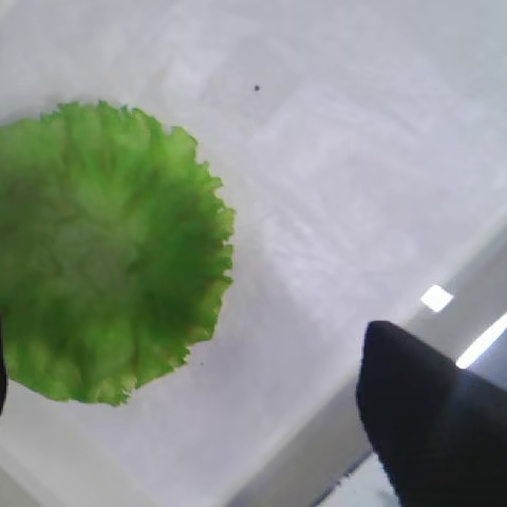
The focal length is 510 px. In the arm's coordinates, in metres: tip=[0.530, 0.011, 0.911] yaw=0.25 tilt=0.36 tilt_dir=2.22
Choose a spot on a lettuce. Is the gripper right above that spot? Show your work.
Lettuce: at (87, 248)
Spot straight below the gripper: (215, 293)
Error right in the image ≈ -0.050 m
Error up in the image ≈ 0.017 m
Image right, in the arm's axes = (cos(yaw), sin(yaw)) = (cos(0.25), sin(0.25)) = (0.969, 0.247)
Image up, in the arm's axes = (-sin(yaw), cos(yaw)) = (-0.247, 0.969)
Move = error right · image right + error up · image up = -0.050 · (0.969, 0.247) + 0.017 · (-0.247, 0.969) = (-0.053, 0.004) m
Target = tip + move = (0.530, 0.011) + (-0.053, 0.004) = (0.477, 0.015) m
Distance to move = √((-0.053)² + 0.004²) = 0.053 m
Lined up (within 0.02 m)? 0.053 ≥ 0.02, so no
